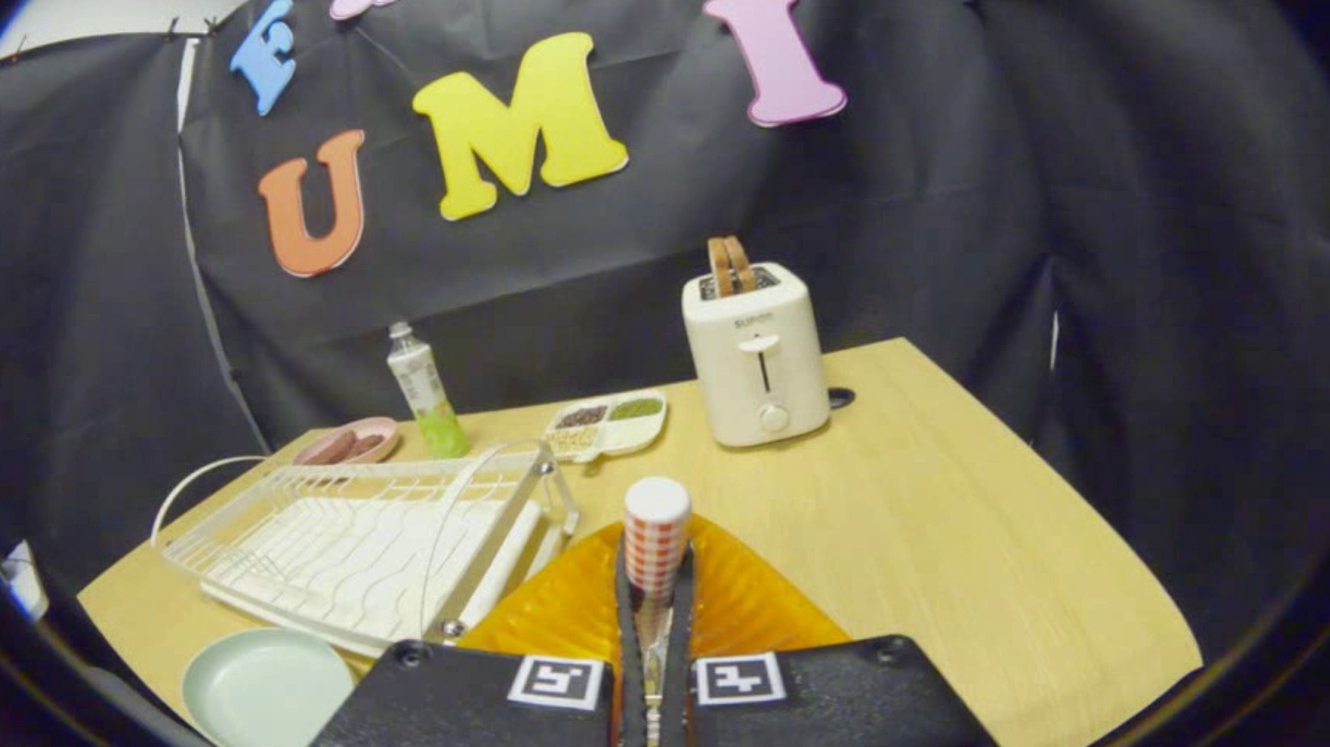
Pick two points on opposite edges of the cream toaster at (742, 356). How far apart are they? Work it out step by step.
Real span: about 12.3 cm
Opposite edges: (696, 367), (818, 340)
Span in the image = sqrt((818 - 696)^2 + (367 - 340)^2) = 125 px
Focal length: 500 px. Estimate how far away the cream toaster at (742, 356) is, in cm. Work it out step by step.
Distance = focal length * real span / span in the image = 500 * 12.3 / 125 = 49.2 cm
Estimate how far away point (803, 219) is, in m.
0.739
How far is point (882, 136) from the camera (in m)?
0.674
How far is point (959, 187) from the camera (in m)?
0.658
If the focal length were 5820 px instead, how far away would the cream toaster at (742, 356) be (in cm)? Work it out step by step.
Distance = focal length * real span / span in the image = 5820 * 12.3 / 125 = 572.7 cm
